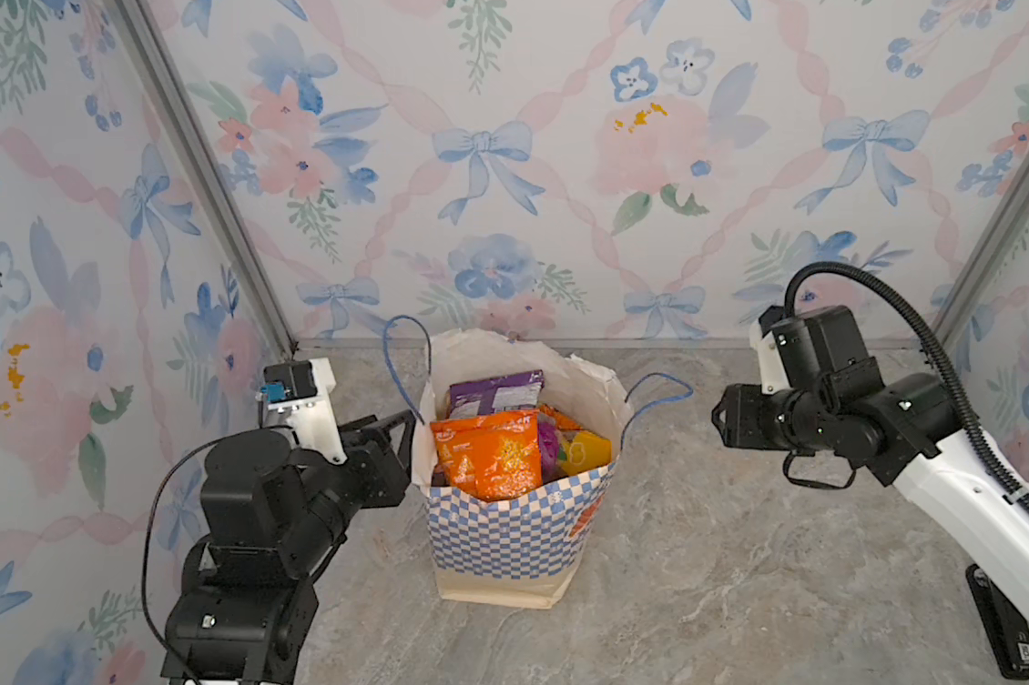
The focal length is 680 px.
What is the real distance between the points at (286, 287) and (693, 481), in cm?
76.1
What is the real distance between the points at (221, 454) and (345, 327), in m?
0.812
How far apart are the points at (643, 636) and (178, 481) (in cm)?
67.0
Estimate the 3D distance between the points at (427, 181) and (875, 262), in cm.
74.1
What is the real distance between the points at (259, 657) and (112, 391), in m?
0.522
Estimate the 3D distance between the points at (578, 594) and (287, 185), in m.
0.744
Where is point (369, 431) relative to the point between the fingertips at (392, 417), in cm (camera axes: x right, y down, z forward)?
0.2, 1.2, -8.4
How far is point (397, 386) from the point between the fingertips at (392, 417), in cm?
9.0
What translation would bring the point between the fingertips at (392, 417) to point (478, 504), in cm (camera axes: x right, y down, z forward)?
7.8, 9.3, 5.0
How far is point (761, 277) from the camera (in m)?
1.163
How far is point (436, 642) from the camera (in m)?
0.888
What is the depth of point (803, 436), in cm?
62.0
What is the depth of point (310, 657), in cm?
87.3
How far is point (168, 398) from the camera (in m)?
0.910
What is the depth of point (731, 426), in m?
0.698
